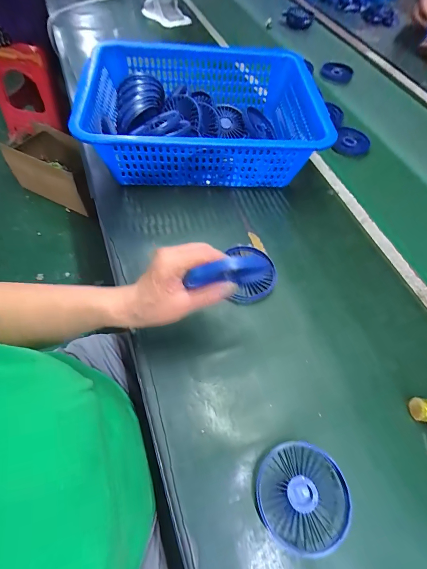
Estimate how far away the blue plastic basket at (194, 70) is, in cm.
51.7
